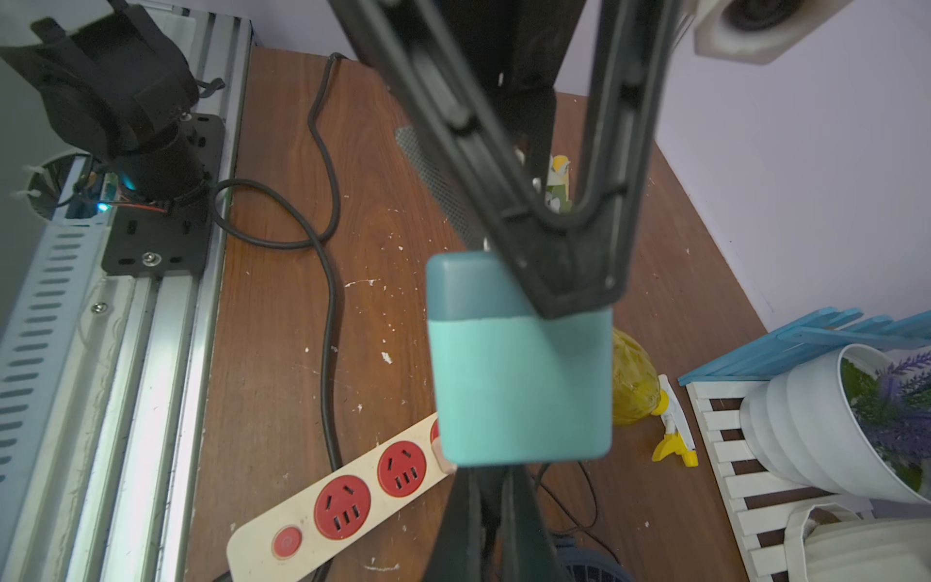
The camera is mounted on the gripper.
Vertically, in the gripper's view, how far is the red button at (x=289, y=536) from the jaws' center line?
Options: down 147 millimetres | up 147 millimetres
down 147 millimetres
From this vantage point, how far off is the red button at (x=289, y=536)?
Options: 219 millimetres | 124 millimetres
219 millimetres
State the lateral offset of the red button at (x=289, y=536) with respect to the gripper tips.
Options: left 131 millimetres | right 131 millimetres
left 131 millimetres
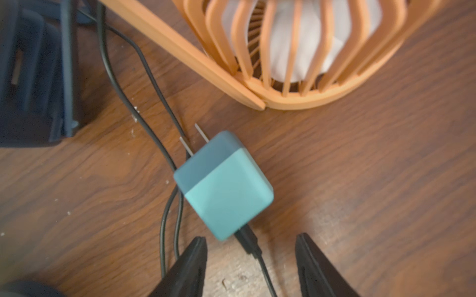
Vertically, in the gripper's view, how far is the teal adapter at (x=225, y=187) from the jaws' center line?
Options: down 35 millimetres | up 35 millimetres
up 35 millimetres
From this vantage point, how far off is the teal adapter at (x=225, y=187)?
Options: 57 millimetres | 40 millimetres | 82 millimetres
82 millimetres
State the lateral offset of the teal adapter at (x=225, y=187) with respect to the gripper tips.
Left 11 millimetres.
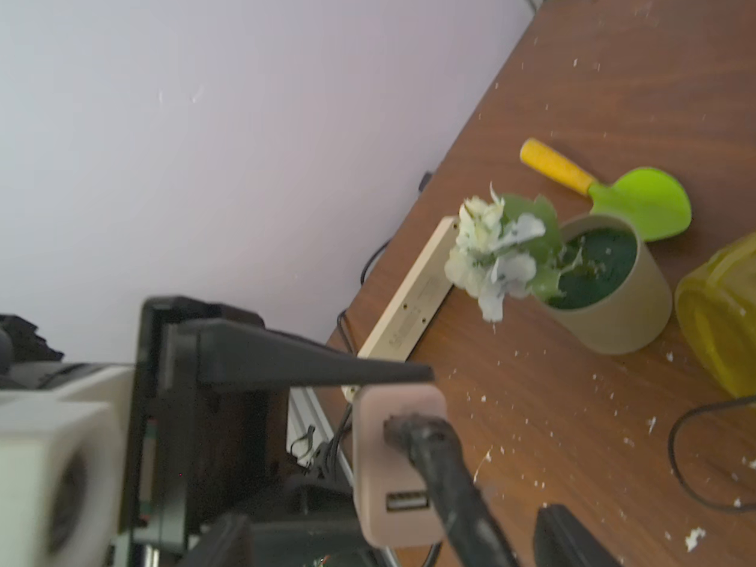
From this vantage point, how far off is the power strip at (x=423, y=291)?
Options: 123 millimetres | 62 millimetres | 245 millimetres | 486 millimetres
486 millimetres
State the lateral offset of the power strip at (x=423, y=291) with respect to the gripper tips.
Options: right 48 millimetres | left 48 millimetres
right 48 millimetres
